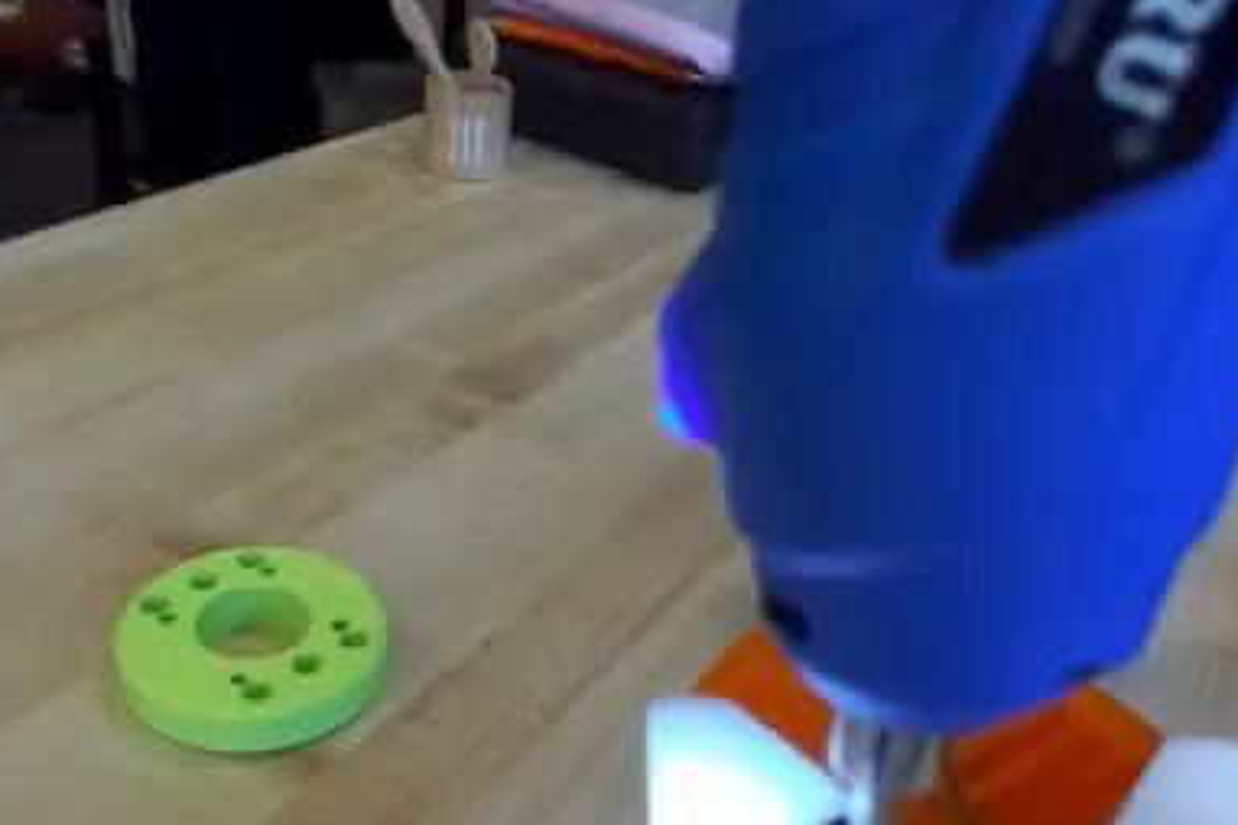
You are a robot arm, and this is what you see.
How wide must the gripper open to fit around the green disc? [millimetres] Digits only.
Answer: 85
What is the distance between the camera and the green disc? [millimetres] Digits only.
Answer: 410
